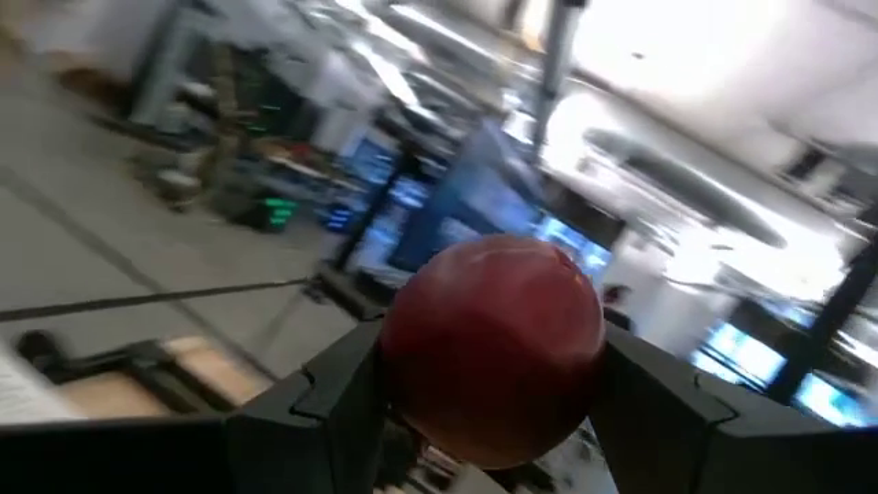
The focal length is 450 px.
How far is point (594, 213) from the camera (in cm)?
495.4
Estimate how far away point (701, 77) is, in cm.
328.3
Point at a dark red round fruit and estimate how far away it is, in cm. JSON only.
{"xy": [491, 340], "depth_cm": 8.0}
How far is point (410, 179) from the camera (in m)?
1.154
